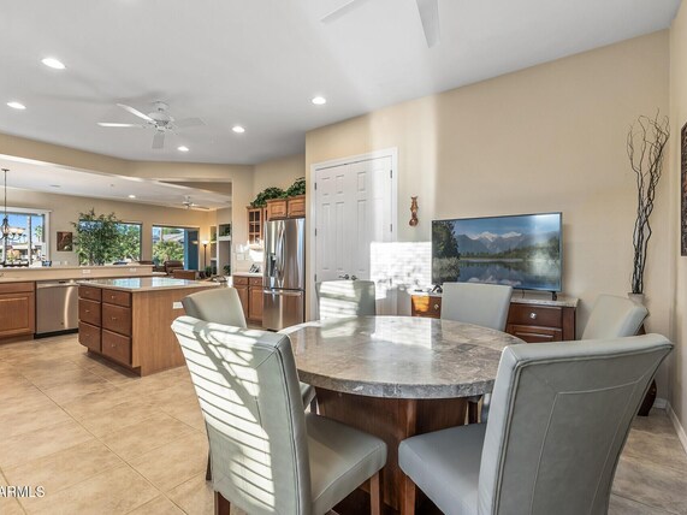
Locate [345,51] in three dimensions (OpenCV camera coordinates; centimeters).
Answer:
(2, -173, 296)

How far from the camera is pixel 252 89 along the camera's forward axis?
12.0 feet

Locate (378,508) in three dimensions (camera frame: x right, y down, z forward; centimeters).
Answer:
(13, 96, 135)

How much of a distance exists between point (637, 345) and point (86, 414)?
333 centimetres

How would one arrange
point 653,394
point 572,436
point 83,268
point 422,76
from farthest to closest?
point 83,268
point 422,76
point 653,394
point 572,436

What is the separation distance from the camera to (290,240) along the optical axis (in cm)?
515

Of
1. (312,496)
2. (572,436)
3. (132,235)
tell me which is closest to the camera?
(572,436)

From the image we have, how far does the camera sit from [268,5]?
2.41 m

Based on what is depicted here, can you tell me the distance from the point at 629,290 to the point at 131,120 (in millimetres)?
5570

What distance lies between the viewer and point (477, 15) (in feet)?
8.17

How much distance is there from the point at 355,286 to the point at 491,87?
2.43 meters

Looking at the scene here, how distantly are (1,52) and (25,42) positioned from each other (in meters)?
0.32

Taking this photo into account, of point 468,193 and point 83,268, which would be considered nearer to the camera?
point 468,193

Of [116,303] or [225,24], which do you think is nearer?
[225,24]

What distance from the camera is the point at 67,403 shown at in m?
2.83

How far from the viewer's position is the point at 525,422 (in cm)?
82

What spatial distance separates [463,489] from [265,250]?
15.8 ft

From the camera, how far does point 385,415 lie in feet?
5.03

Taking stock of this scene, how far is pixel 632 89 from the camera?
282 centimetres

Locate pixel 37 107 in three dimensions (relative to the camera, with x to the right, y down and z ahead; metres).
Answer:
(-3.50, -1.72, 4.06)

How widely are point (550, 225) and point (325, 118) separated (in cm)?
288

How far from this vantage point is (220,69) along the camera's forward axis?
129 inches

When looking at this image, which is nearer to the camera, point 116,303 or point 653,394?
point 653,394
